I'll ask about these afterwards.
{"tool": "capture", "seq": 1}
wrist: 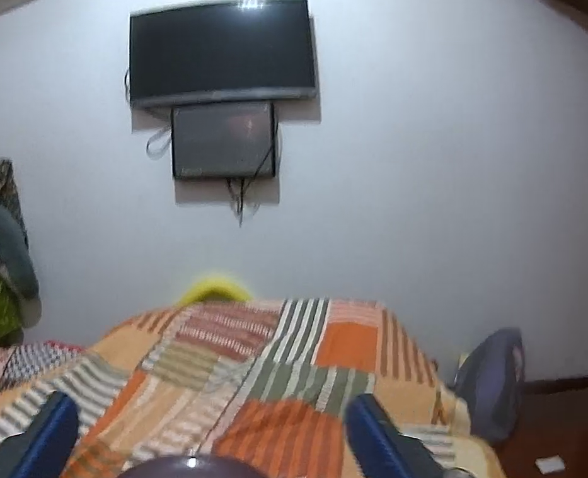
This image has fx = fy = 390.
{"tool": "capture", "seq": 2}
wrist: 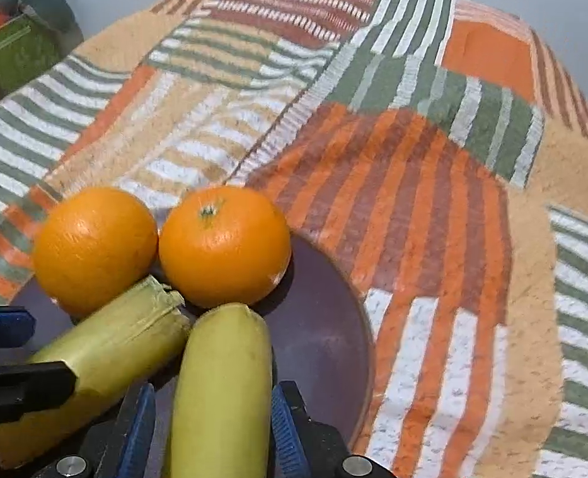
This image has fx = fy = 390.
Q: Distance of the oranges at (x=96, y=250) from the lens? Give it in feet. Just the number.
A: 0.5
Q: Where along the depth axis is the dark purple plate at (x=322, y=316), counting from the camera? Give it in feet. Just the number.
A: 0.6
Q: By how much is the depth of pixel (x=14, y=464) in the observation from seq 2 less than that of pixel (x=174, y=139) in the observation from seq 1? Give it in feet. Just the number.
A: 4.2
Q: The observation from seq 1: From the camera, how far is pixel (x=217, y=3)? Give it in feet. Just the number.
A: 4.4
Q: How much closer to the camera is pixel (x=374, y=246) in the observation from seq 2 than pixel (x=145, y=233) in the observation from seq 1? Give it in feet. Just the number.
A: 4.2
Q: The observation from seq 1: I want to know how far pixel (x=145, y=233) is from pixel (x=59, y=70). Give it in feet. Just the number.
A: 2.9
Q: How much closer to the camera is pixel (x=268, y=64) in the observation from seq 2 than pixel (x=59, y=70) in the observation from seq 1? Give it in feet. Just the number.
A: 3.3
